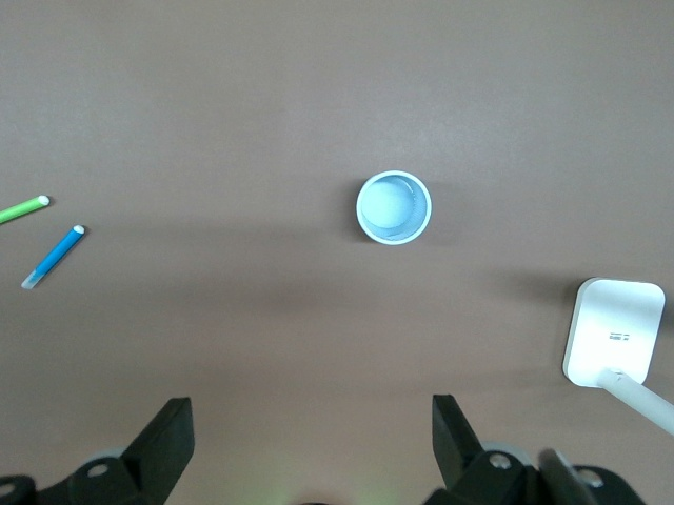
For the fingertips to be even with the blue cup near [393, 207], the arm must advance 43.2 centimeters.
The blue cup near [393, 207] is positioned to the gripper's right.
